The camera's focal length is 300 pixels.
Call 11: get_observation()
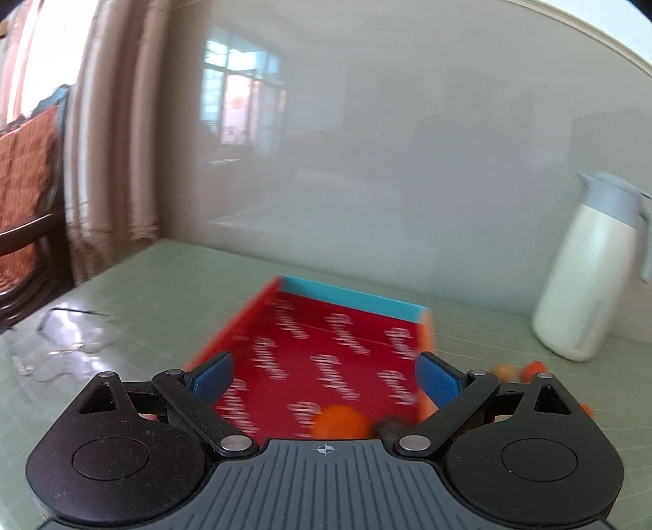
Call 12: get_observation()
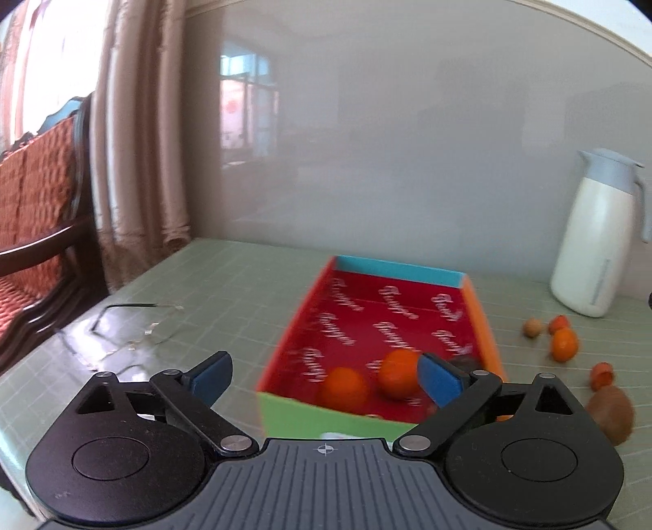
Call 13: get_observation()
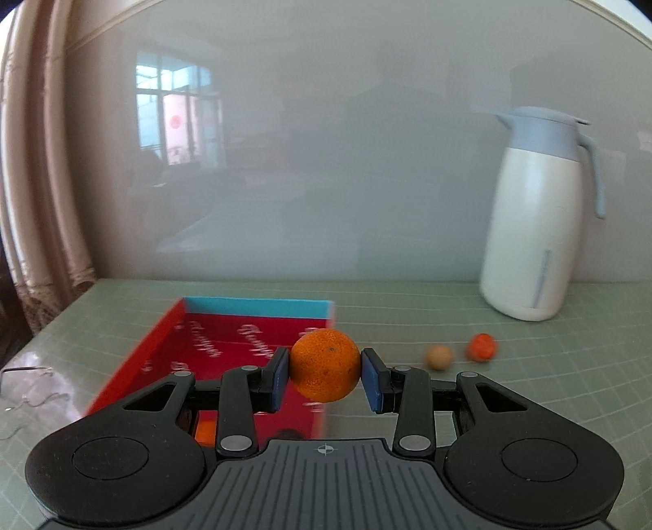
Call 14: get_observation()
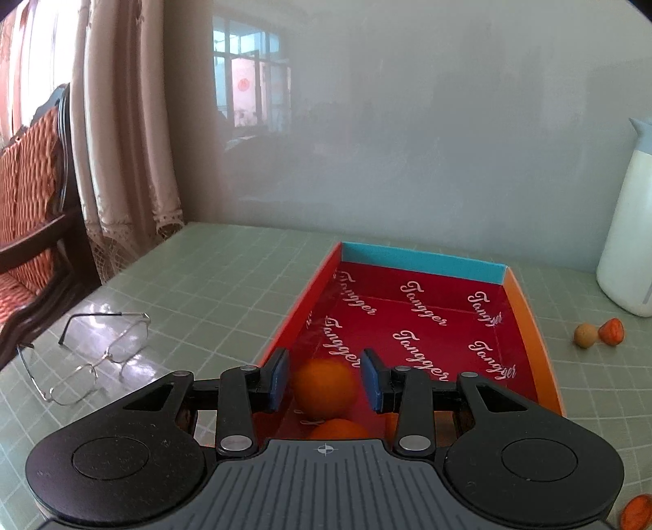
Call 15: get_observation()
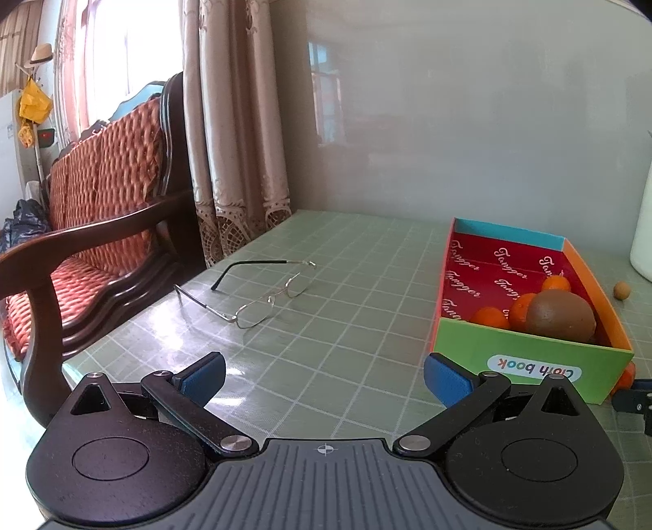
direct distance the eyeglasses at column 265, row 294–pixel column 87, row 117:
1788 mm.
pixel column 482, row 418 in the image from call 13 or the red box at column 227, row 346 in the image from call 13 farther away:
The red box at column 227, row 346 in the image from call 13.
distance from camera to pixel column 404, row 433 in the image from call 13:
65 mm.
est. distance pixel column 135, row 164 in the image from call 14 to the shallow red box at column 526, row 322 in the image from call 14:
624 mm.
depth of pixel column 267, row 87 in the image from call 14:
408 mm.
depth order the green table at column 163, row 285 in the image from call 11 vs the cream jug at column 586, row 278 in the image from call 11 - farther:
The green table.
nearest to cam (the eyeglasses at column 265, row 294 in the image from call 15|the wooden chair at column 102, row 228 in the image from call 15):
The eyeglasses.
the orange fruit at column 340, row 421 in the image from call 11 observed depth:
190 mm.
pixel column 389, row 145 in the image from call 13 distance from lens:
388 mm.
